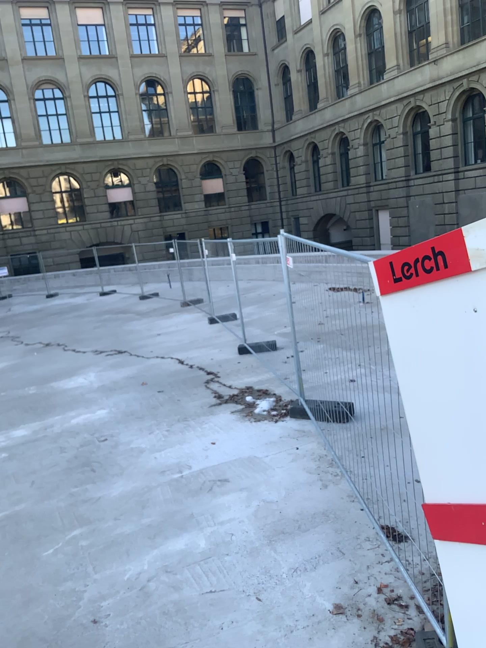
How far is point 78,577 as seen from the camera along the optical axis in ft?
11.9

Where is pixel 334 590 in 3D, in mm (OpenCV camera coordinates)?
(558, 1650, 3273)

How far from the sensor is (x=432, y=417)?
2.05 meters

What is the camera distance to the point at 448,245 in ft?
6.13

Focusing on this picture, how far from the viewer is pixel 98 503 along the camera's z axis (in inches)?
177

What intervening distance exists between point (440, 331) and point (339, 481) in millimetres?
2787

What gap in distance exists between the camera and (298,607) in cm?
316

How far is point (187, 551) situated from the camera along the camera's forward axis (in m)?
3.74

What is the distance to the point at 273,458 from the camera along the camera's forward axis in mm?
4891

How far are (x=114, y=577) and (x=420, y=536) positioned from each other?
2064 mm

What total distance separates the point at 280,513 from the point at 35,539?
73.7 inches

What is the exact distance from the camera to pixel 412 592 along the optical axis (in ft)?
10.3

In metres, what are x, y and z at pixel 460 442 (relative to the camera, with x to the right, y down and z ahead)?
(0.80, 0.46, 1.98)

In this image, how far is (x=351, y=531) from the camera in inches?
149

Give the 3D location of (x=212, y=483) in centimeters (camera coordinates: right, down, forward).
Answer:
(-25, 141, 458)
